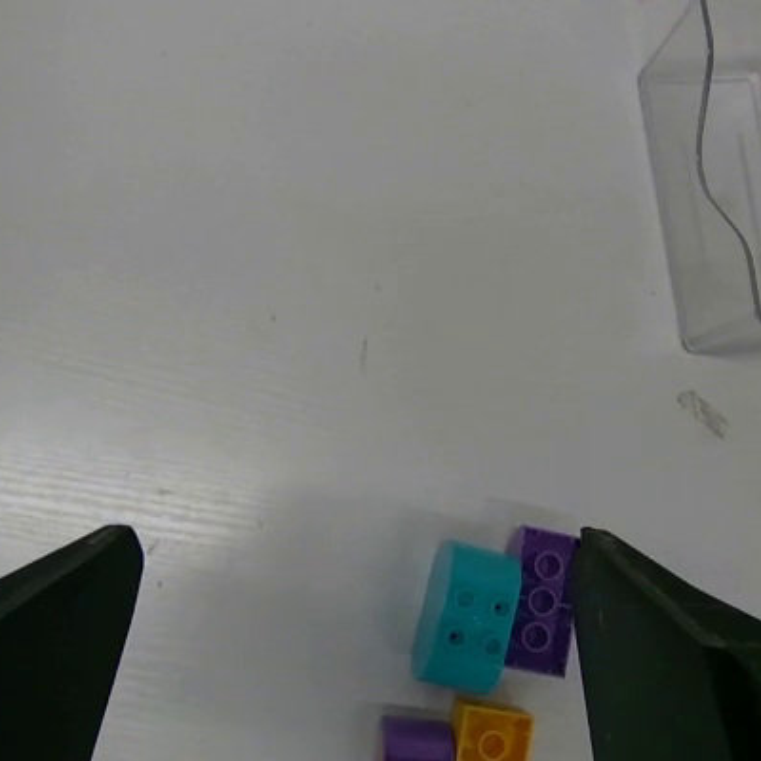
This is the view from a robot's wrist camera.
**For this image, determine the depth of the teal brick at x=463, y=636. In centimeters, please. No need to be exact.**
The depth is 31 cm.

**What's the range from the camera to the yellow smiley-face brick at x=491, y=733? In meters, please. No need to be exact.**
0.33 m or so.

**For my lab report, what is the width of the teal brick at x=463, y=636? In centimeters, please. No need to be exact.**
Around 4 cm, I'd say.

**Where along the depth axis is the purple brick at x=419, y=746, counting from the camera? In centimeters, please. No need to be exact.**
I'd estimate 32 cm.

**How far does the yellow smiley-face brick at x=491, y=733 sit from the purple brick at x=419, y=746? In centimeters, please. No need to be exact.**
Straight line: 3 cm.

